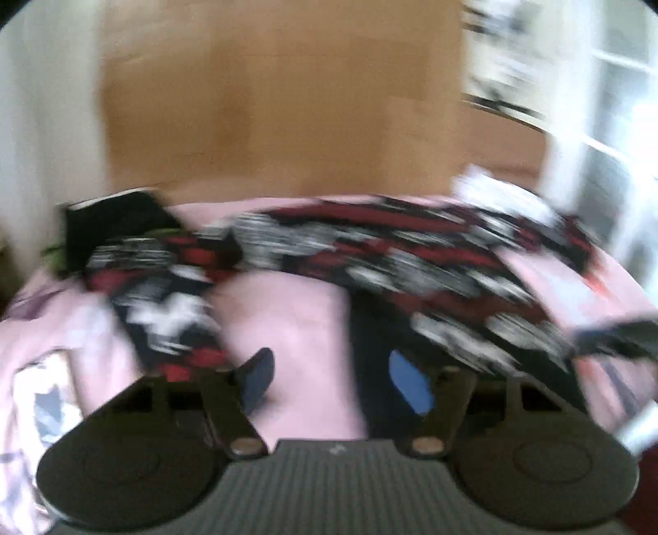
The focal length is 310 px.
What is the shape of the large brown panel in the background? The large brown panel appears roughly rectangular.
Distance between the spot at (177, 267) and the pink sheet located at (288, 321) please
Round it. 14cm
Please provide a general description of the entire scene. A patterned garment in black, red and white is spread over a bed covered in pink fabric. A large brown panel stands behind the bed, with a bright paned window or door to the right. The dark jaws of a gripper are visible along the bottom of the image.
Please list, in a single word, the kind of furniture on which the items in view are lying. Bed
